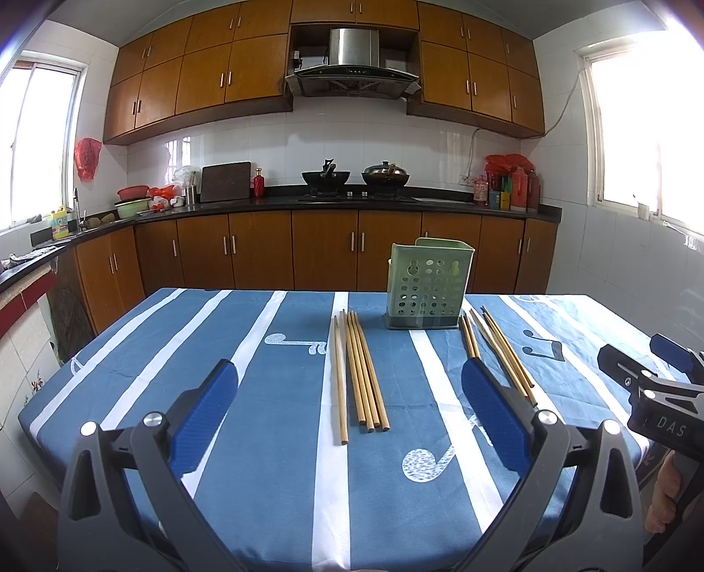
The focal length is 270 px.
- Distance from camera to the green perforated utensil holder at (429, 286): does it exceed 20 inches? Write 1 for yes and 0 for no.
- 0
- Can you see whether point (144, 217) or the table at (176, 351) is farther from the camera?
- Point (144, 217).
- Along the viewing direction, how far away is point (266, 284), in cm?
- About 159.7 centimeters.
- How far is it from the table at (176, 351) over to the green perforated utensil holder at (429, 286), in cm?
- About 41.3 centimeters.
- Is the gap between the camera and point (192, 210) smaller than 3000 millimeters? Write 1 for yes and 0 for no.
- 1
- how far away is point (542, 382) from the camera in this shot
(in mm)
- About 293 millimeters.
